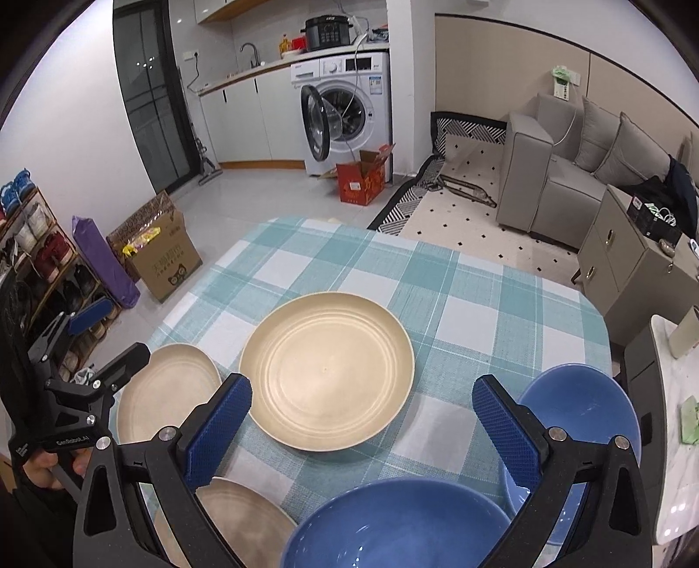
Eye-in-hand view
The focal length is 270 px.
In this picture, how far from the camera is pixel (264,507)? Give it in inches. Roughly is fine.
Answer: 7 in
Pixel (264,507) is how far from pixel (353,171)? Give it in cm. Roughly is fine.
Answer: 138 cm
